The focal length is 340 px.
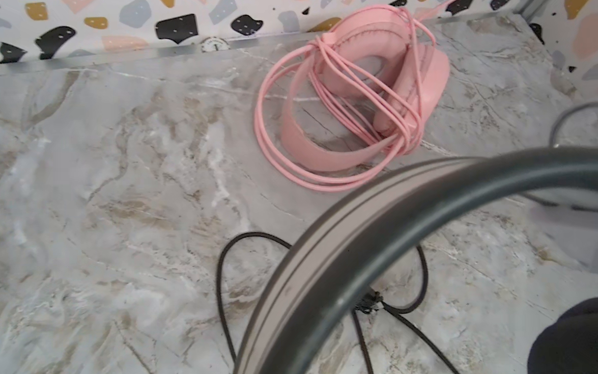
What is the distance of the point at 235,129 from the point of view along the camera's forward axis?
0.422 meters

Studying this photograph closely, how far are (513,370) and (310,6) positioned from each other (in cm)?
50.5

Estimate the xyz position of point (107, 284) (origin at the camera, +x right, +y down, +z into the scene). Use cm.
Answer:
(-18.0, 8.4, 28.7)

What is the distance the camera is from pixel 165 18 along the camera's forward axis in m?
0.451

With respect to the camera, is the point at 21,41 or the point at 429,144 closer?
the point at 21,41

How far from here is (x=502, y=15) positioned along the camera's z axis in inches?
28.90

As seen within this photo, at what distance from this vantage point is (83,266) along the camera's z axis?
0.288 metres

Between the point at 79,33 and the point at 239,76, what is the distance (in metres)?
0.200

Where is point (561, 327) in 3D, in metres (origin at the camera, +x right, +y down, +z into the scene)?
(0.081, 0.042, 0.118)

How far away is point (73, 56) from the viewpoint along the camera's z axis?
1.381 ft

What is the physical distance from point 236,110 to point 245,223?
0.476ft

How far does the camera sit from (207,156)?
0.391 meters

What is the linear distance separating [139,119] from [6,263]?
19.6cm

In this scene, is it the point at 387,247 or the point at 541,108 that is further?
the point at 541,108

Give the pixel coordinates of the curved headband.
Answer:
[367,219]

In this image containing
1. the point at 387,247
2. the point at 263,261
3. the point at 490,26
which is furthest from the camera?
the point at 490,26

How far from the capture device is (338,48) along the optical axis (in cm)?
43.8

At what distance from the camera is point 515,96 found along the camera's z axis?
2.055 feet
